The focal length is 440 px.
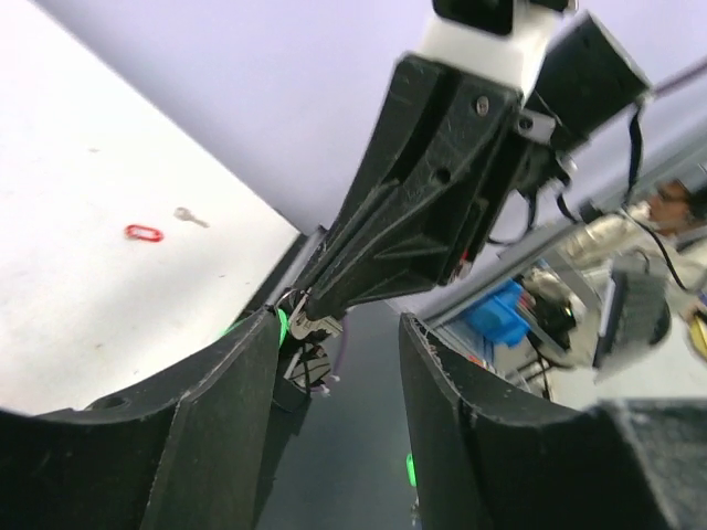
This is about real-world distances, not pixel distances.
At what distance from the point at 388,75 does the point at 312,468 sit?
59.6 cm

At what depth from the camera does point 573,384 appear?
8.983 ft

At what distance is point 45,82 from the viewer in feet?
2.123

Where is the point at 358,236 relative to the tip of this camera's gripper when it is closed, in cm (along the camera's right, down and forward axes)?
(0.8, -3.1, 3.6)

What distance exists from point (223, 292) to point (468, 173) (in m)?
0.515

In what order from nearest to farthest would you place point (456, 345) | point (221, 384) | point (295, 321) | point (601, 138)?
1. point (221, 384)
2. point (295, 321)
3. point (601, 138)
4. point (456, 345)

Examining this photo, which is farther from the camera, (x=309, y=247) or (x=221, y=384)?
(x=309, y=247)

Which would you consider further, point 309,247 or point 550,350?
point 550,350

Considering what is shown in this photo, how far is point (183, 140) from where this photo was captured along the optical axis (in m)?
0.774

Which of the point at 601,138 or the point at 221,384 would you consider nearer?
the point at 221,384

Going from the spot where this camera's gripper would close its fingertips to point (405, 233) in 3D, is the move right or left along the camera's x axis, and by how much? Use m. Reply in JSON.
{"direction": "right", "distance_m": 0.030}

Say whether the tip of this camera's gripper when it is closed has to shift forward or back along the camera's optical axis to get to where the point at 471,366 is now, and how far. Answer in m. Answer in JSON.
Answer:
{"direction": "back", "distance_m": 0.053}

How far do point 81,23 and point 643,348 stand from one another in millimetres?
1168

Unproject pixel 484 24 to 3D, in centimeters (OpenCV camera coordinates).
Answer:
(5.7, -10.6, 18.5)

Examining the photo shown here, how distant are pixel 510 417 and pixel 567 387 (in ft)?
10.240

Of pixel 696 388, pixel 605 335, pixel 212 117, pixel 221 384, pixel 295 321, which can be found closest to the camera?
pixel 221 384

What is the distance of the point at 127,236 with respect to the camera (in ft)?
1.934

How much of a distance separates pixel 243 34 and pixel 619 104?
658 millimetres

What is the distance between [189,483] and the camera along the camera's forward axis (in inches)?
2.81

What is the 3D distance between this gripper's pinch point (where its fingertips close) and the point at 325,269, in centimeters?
4.3

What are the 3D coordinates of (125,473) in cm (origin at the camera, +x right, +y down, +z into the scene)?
(-2.9, 2.6, 5.5)

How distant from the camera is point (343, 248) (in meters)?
0.190

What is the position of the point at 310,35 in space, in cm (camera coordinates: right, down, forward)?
(-6.4, -37.3, 68.8)

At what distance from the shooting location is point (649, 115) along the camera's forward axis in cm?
61.8

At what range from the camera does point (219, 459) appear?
0.087m

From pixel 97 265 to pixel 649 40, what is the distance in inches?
30.63

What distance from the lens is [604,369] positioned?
24.74 inches
